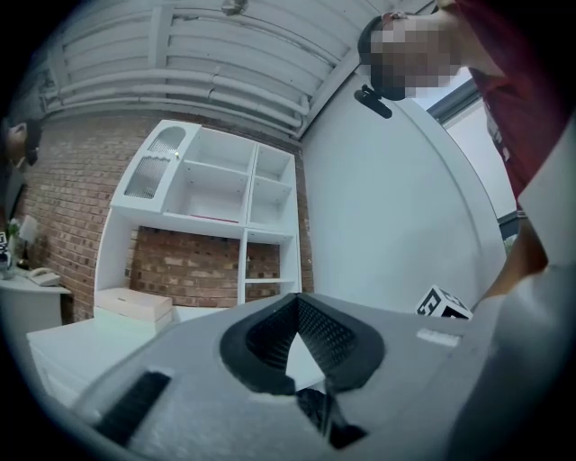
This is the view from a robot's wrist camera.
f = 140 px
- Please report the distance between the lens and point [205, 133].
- roughly 0.732 m
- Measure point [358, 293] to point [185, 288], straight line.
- roughly 1.044 m
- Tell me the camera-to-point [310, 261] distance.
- roughly 1.142 m
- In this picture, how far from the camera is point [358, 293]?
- roughly 0.728 m
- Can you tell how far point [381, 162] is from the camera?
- roughly 0.690 m
